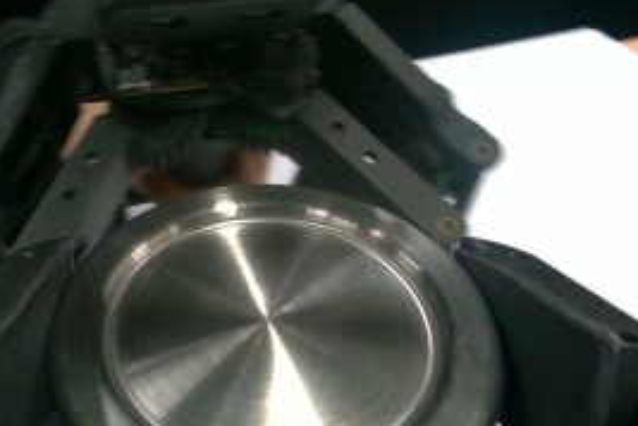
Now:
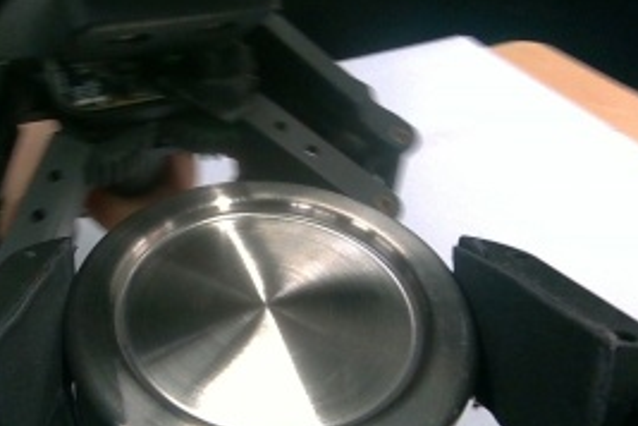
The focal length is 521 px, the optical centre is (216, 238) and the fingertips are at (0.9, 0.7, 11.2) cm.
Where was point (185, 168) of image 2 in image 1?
[252, 161]
